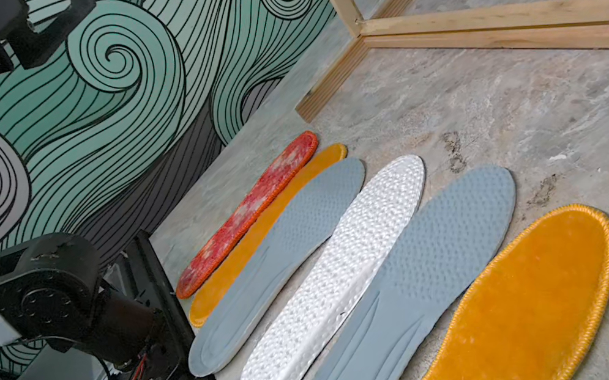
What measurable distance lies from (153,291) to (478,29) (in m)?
0.484

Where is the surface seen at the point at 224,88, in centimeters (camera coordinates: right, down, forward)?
(-13.1, -16.4, 81.2)

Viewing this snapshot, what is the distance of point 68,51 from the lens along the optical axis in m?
0.721

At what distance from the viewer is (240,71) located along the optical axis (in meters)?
0.816

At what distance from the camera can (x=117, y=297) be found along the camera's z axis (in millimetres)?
482

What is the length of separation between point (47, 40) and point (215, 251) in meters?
0.251

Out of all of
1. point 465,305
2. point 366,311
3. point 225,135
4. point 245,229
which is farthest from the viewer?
point 225,135

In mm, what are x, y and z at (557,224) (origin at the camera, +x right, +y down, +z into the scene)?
(153, 19, 224)

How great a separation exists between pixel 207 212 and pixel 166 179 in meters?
0.198

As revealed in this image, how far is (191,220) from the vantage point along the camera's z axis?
2.212 ft

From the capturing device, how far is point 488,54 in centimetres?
39.2

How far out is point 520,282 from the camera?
21.9 cm

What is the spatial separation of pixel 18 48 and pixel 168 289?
298mm

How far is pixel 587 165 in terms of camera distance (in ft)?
0.783

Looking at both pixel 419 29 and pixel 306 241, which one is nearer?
pixel 306 241

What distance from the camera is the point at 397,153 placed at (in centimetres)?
39.7

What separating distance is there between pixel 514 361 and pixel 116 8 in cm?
73.9

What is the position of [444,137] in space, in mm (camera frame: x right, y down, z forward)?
(128, -44, 362)

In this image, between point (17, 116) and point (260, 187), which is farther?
point (17, 116)

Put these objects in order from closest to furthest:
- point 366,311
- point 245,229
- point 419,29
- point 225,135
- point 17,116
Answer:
1. point 366,311
2. point 419,29
3. point 245,229
4. point 17,116
5. point 225,135

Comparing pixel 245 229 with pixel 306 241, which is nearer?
pixel 306 241

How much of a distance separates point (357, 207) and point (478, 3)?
27.9 centimetres

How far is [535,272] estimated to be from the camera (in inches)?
8.49
